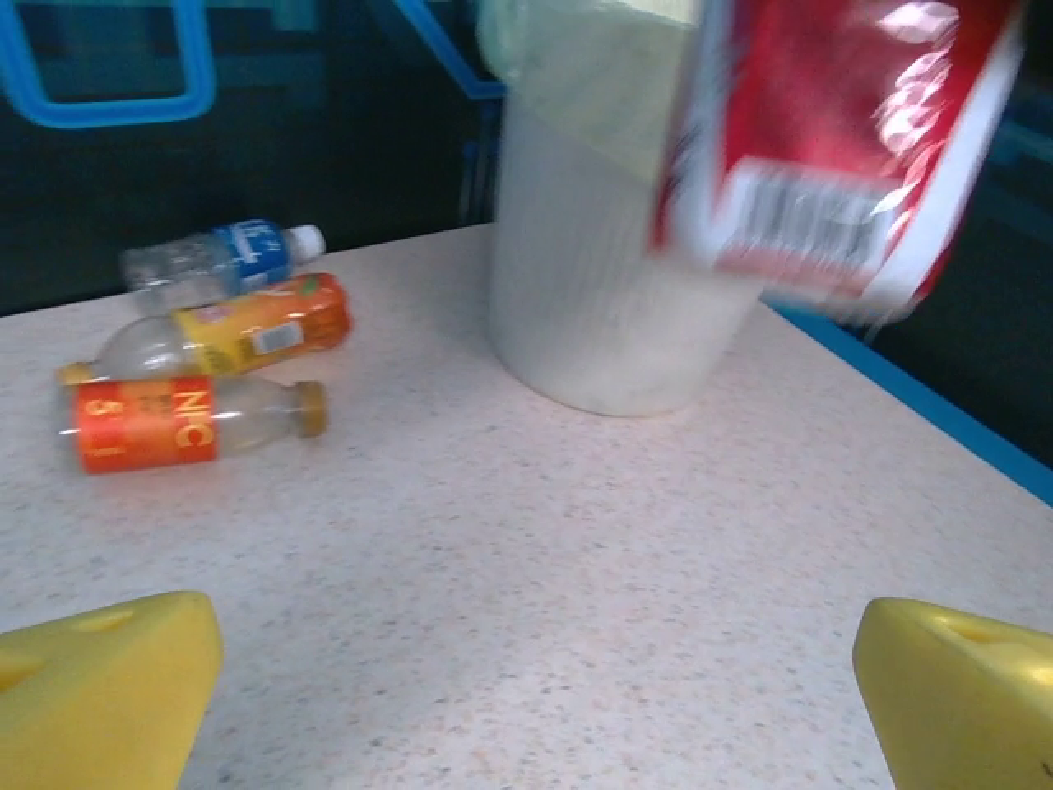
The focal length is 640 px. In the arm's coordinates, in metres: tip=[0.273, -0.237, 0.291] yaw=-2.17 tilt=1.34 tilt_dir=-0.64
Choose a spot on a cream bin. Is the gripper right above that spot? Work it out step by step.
Cream bin: pixel (609, 315)
Spot straight below the gripper: below the picture
Error right in the picture: about 0.084 m
Error up in the picture: about 0.348 m
Picture right, in the arm's axes = (cos(yaw), sin(yaw)) = (cos(-2.17), sin(-2.17)) = (-0.564, -0.826)
Picture up, in the arm's axes = (-sin(yaw), cos(yaw)) = (0.826, -0.564)
Move = error right * picture right + error up * picture up = 0.084 * (-0.564, -0.826) + 0.348 * (0.826, -0.564) = (0.240, -0.266) m
New position = tip + move = (0.273, -0.237) + (0.240, -0.266) = (0.513, -0.503) m
Distance to move = sqrt(0.240^2 + (-0.266)^2) = 0.358 m
Lined up (within 0.02 m)? 0.358 >= 0.02, so no
